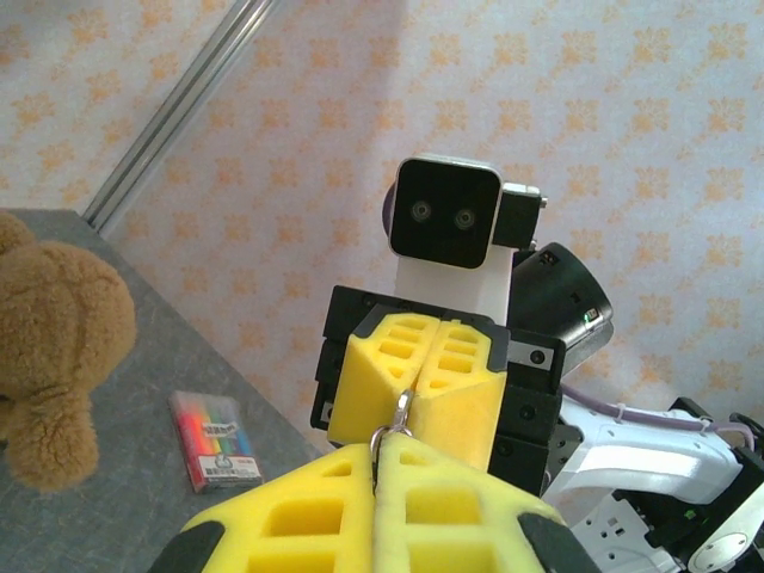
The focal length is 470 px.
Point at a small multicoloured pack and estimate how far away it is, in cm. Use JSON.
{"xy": [219, 454], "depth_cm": 57.5}
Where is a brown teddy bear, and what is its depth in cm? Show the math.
Pixel: (67, 310)
Opposite edges: (68, 245), (68, 486)
Apparent size = 486 - 245 = 241 px
Physical size ~ 16.9 cm
Distance = focal length * physical size / apparent size = 470 * 16.9 / 241 = 33.0 cm
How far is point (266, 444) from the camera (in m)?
0.69
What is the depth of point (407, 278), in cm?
21.0
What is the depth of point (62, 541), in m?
0.40
